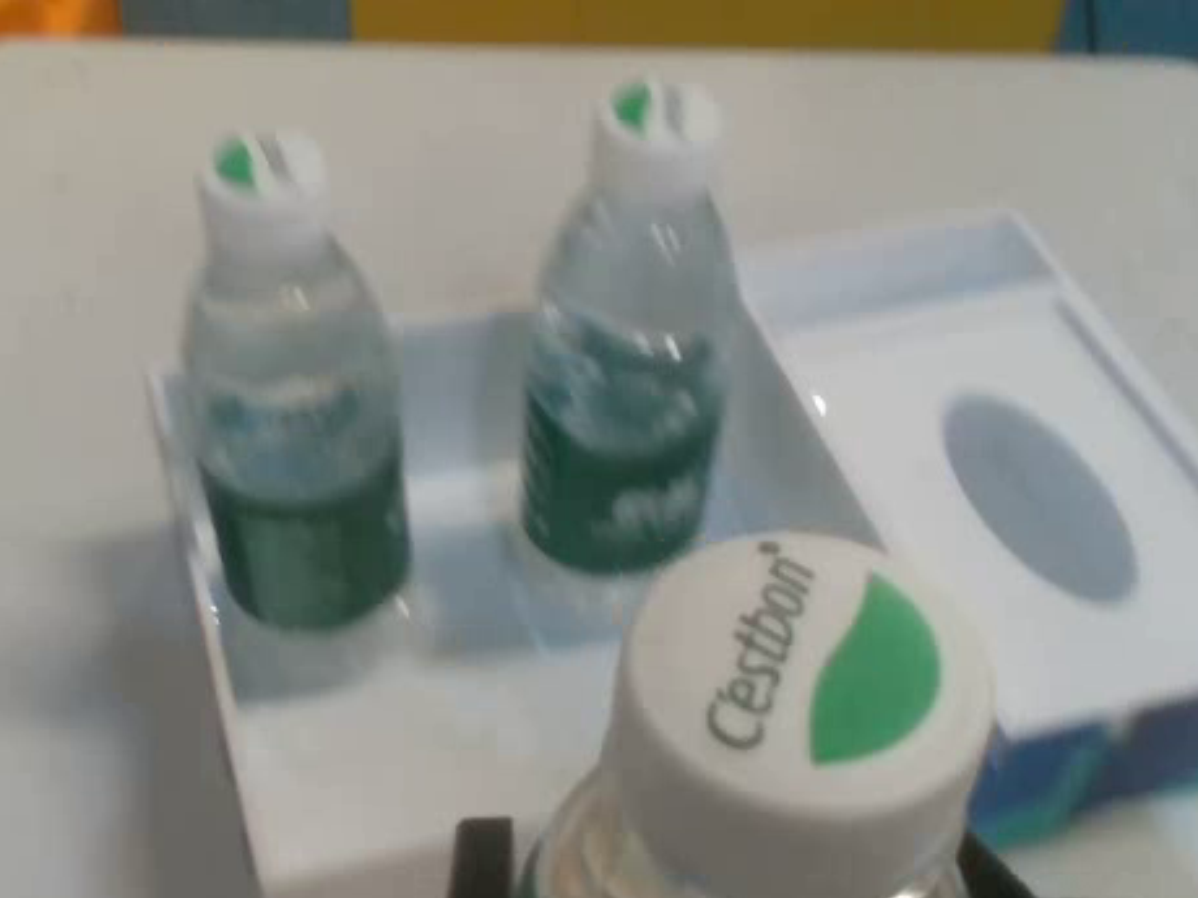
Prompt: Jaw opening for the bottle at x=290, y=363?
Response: 2.2 inches

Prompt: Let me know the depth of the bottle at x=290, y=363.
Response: 15.7 inches

